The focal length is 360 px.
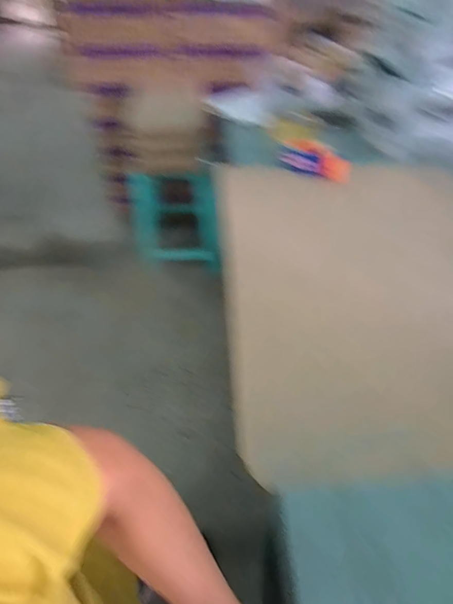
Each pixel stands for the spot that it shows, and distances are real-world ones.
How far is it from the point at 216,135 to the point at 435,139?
815 mm

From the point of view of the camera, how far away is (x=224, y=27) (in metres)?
1.666

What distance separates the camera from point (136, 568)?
0.893 ft

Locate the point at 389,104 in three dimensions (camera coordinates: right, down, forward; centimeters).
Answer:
(46.8, -56.7, 104.3)

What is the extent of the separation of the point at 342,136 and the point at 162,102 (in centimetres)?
92.8

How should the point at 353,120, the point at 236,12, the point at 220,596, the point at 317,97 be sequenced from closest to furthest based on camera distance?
the point at 220,596 → the point at 353,120 → the point at 317,97 → the point at 236,12

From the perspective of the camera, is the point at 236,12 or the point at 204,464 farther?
the point at 236,12

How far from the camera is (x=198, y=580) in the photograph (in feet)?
0.943

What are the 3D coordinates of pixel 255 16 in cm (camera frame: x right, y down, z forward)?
(12.9, -126.7, 161.1)

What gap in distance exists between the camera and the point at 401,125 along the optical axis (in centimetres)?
103.8

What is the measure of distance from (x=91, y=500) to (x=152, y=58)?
1.824 metres

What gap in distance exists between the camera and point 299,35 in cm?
205.5

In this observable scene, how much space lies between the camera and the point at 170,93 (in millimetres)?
1636

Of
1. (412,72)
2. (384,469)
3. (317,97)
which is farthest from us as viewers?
(317,97)

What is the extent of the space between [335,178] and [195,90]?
0.975 metres

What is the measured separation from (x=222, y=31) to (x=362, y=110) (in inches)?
37.83

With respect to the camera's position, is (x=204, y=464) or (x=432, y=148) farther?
(x=204, y=464)

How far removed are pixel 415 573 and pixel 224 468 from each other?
89.9 cm

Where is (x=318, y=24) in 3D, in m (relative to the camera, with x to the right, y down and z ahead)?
(0.499, -1.506, 1.975)

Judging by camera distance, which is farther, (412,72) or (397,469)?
(412,72)

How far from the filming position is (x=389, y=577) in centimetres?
43.4

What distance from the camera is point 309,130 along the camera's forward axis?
1249mm

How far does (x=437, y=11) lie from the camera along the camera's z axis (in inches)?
35.65
